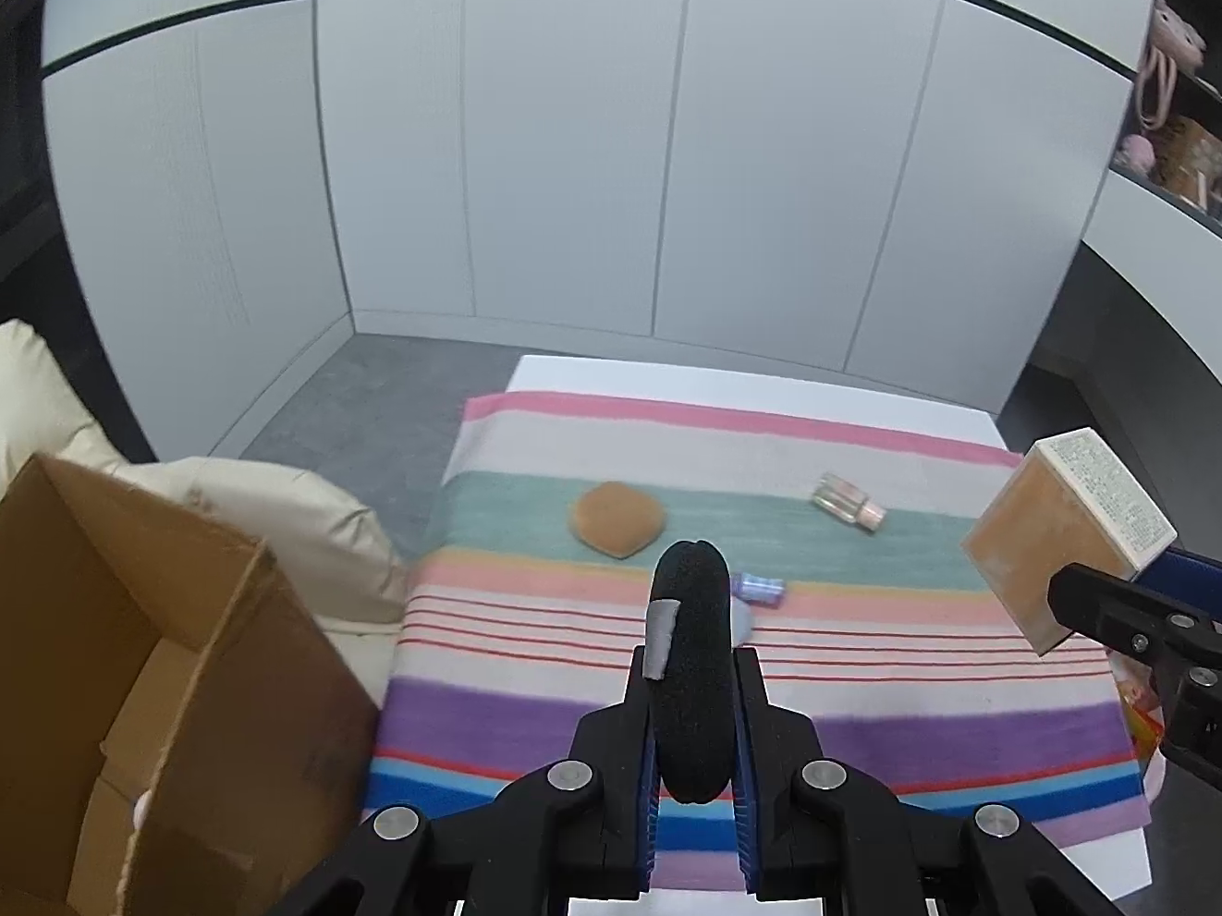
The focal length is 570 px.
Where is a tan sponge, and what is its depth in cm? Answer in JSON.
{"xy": [615, 519], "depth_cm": 41.8}
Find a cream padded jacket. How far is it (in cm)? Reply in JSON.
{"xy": [268, 507], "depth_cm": 32.9}
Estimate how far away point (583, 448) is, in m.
0.48
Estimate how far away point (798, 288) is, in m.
1.16
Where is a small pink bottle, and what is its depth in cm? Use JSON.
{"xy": [847, 503], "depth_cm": 45.1}
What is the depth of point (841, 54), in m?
0.76
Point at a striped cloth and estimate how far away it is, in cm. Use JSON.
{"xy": [921, 719], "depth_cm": 34.6}
